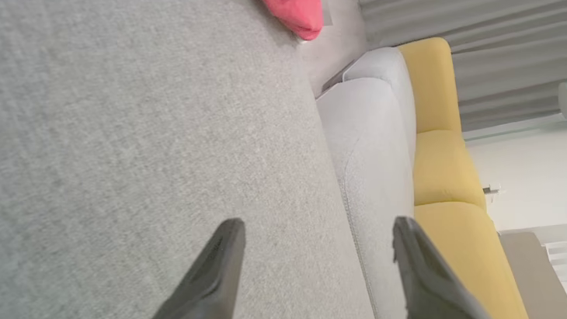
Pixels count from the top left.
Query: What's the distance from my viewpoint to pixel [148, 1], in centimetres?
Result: 18.5 centimetres
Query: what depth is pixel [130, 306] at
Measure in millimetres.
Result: 138 millimetres
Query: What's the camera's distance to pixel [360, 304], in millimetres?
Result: 389 millimetres
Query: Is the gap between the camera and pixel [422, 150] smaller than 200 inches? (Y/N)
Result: Y
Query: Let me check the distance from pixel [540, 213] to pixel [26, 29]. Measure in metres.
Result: 2.298 metres
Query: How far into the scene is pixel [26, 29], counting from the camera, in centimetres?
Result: 12.9 centimetres
